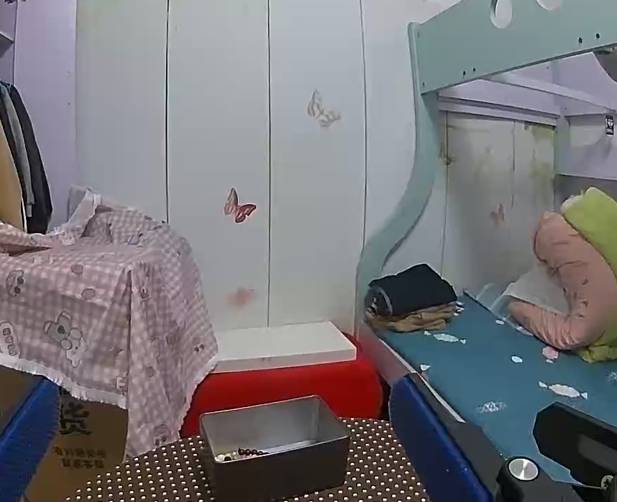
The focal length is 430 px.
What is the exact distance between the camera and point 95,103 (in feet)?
4.735

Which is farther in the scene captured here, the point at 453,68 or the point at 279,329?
the point at 279,329

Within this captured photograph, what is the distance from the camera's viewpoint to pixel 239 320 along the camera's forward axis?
1.751 meters

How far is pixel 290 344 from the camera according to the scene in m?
1.585

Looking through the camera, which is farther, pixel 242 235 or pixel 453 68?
pixel 242 235

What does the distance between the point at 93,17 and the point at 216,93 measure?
0.602 m

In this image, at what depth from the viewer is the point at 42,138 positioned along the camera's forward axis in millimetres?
1337

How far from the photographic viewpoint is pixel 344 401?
153.0 centimetres

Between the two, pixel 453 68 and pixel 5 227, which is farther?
pixel 453 68

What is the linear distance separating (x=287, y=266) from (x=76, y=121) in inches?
40.50

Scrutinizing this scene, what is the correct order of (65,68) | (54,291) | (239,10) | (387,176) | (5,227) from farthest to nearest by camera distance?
(387,176), (239,10), (65,68), (5,227), (54,291)

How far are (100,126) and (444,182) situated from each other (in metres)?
1.464

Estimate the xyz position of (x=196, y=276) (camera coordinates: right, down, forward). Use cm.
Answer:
(-40.2, 9.3, 152.0)

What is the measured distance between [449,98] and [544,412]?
1880 millimetres

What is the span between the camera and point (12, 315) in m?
0.819

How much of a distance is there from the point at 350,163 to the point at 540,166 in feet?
3.544

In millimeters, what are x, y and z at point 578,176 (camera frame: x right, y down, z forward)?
(1393, -371, 1868)

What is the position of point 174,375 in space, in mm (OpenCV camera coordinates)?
(-344, 327, 1058)

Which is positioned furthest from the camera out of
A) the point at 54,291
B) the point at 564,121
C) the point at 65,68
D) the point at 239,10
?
the point at 564,121

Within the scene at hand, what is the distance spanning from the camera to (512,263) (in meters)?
2.032

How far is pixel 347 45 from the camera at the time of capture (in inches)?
65.36

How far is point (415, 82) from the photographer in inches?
68.77

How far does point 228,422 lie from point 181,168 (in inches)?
51.12
